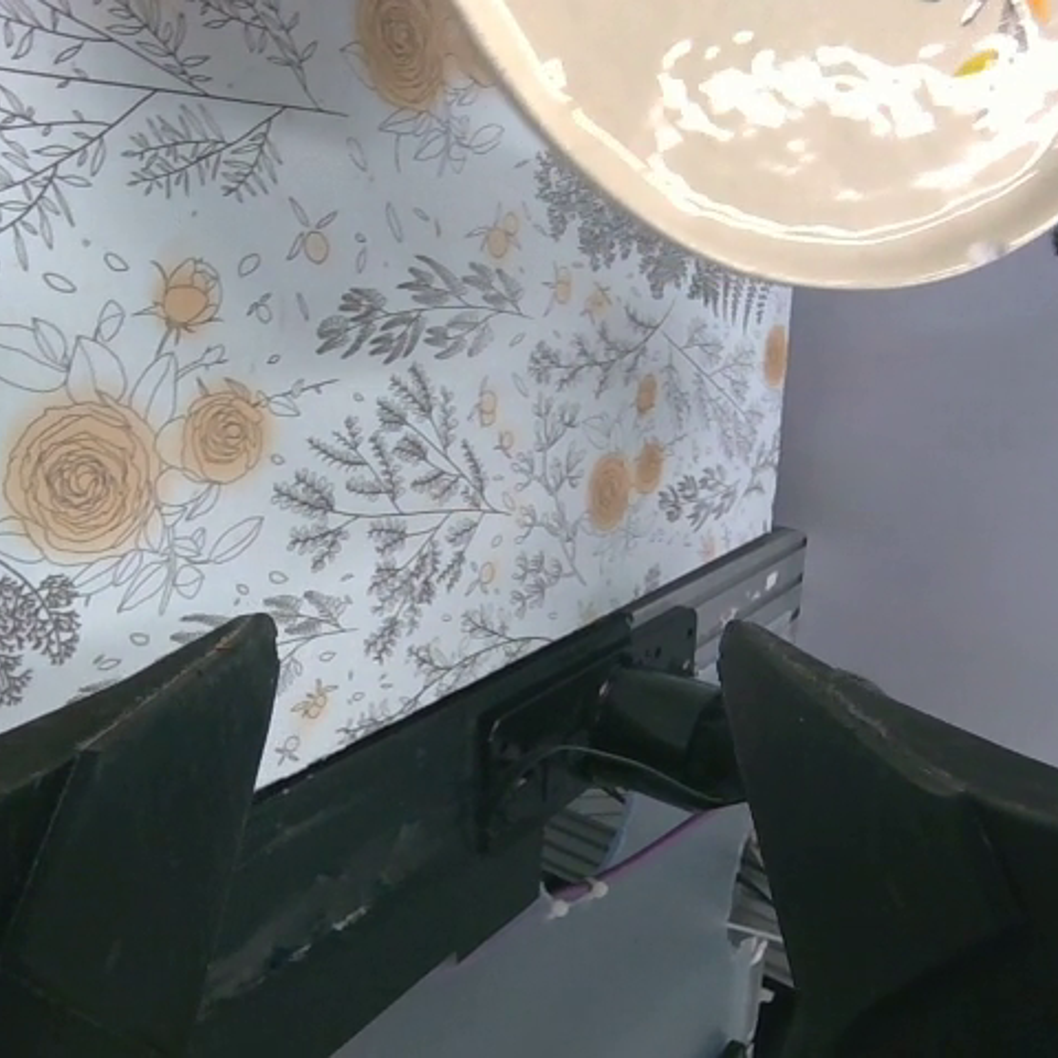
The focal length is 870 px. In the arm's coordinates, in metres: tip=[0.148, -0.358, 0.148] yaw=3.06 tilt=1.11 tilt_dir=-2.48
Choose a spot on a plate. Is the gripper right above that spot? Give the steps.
Plate: pixel (810, 142)
Going straight down, the gripper lands at: (89, 545)
Error right in the picture: about 0.086 m
Error up in the picture: about 0.092 m
Picture right, in the arm's axes = (cos(yaw), sin(yaw)) = (cos(3.06), sin(3.06)) = (-0.997, 0.082)
Picture up, in the arm's axes = (-sin(yaw), cos(yaw)) = (-0.082, -0.997)
Move = error right * picture right + error up * picture up = 0.086 * (-0.997, 0.082) + 0.092 * (-0.082, -0.997) = (-0.093, -0.085) m
New position = tip + move = (0.148, -0.358) + (-0.093, -0.085) = (0.055, -0.443) m
Length of the move = sqrt((-0.093)^2 + (-0.085)^2) = 0.126 m
Lined up (within 0.02 m)? 0.126 >= 0.02, so no
